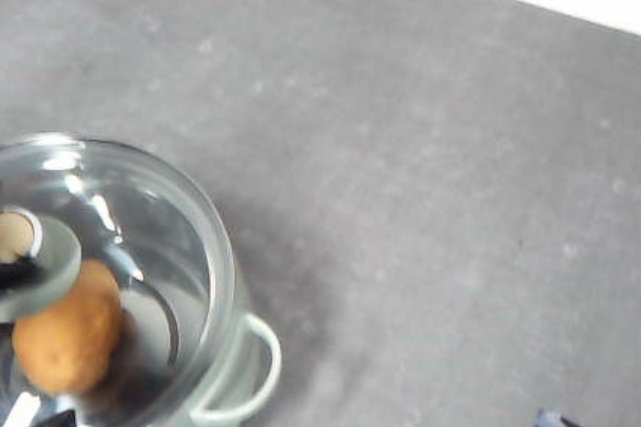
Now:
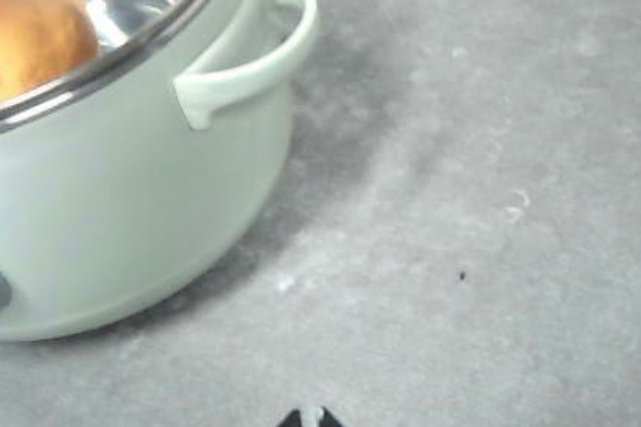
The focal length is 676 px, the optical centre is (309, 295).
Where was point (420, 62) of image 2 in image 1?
[353, 282]
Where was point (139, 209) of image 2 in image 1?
out of view
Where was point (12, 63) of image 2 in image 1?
[67, 347]
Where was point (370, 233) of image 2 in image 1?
out of view
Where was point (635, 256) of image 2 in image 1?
out of view
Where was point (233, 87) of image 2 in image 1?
[228, 418]
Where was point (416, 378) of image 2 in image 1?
out of view
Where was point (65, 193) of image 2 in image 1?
out of view
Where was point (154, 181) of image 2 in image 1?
out of view
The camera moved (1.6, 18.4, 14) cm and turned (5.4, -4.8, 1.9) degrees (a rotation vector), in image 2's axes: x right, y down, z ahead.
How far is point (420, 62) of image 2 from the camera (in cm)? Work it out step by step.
Match in image 1: (353, 282)
Lens distortion: small
Corrected for the turn = (353, 282) rotated by (-5.4, 4.8, -1.9) degrees = (411, 344)
Disparity in y = 344 − 62 = 282 px
Pixels from centre = 344 − 295 = 49 px
Depth = (focal length × move down − pixels from centre × move ahead) ÷ disparity = (676 × 18.4 − 49 × 14) ÷ 282 = (12438.4 − 686) ÷ 282 = 11752.4 ÷ 282 = 41.7 cm
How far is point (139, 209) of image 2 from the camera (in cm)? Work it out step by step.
Match in image 1: out of view, so can't triangulate
Depth by eye ≈ 26.9 cm
